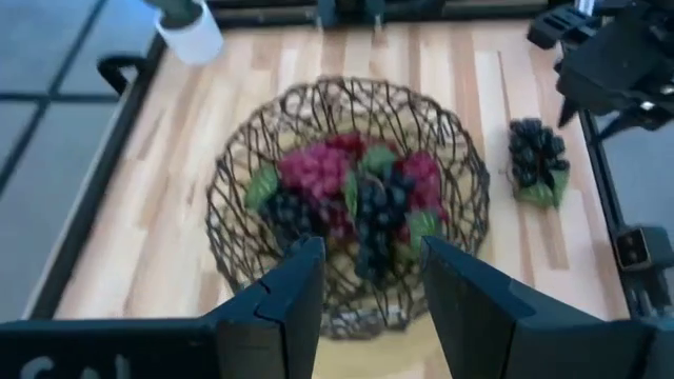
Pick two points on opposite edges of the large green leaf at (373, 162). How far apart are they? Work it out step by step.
Real size ≈ 3.6 cm
Endpoints: (366, 170), (387, 148)
Size in the image = sqrt((387 - 366)^2 + (170 - 148)^2) = 30 px
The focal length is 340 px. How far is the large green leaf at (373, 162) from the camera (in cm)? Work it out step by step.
Depth = focal length * real size / size in the image = 340 * 3.6 / 30 = 40.8 cm
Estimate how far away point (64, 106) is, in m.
1.839
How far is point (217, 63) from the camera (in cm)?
63.5
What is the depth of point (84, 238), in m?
0.503
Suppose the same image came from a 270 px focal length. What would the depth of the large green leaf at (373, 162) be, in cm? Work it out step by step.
Depth = focal length * real size / size in the image = 270 * 3.6 / 30 = 32.4 cm
